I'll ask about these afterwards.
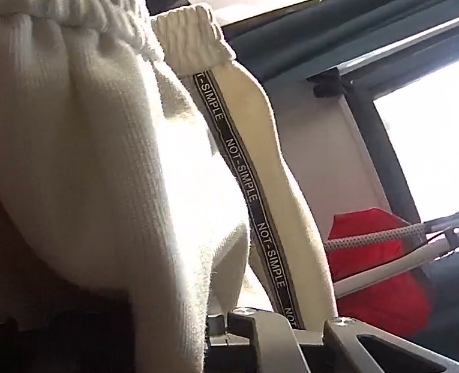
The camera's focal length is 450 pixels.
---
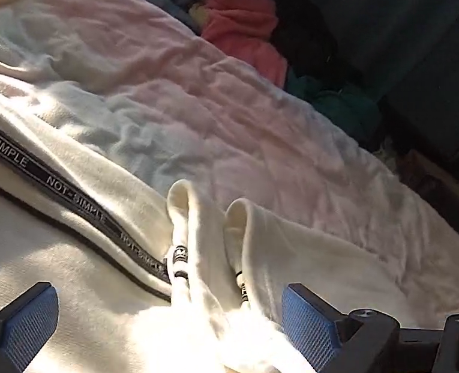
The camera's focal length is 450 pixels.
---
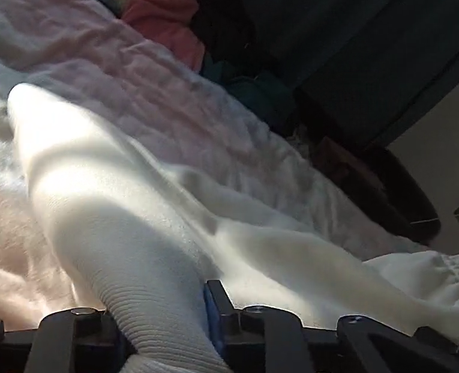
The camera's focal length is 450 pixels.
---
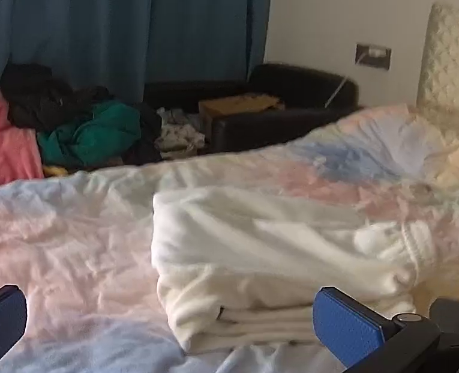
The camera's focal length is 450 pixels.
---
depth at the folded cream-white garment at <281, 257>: 0.6 meters
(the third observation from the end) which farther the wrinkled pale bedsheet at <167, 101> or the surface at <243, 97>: The surface at <243, 97>
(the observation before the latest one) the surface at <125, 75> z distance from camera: 0.6 meters
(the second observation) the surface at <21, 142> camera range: 0.2 meters
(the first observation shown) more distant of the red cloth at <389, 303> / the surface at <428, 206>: The surface at <428, 206>
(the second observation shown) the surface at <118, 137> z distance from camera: 0.4 meters
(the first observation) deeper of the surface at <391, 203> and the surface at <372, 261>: The surface at <391, 203>
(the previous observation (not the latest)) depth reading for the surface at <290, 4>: 1.8 meters
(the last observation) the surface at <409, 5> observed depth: 1.6 meters
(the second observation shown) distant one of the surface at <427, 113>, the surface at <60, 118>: The surface at <427, 113>
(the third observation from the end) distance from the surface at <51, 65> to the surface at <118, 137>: 0.1 meters
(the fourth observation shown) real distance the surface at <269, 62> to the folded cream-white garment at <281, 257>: 1.8 meters
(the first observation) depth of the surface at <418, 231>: 1.1 meters
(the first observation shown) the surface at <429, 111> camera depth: 1.6 meters
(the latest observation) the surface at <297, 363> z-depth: 0.5 meters
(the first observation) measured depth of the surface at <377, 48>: 1.5 meters
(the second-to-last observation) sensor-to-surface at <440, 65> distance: 2.1 meters
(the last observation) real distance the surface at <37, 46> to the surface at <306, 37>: 1.2 meters
